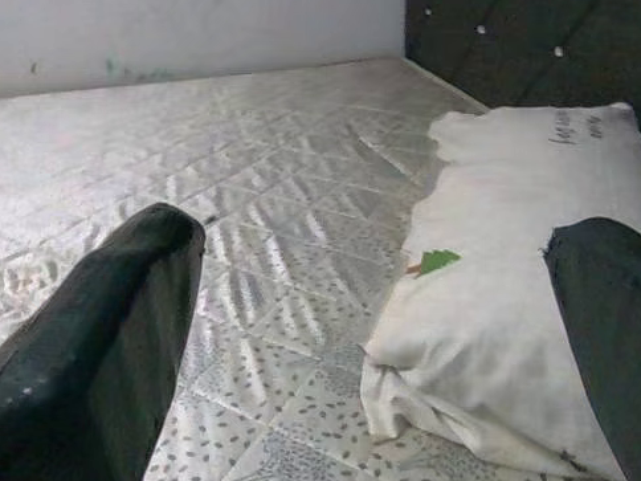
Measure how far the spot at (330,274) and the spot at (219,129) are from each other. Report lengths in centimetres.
58
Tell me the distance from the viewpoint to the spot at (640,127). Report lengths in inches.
33
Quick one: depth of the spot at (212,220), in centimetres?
85
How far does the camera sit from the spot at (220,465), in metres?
0.50
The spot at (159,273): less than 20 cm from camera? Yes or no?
Yes.
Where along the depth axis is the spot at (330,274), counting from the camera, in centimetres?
73
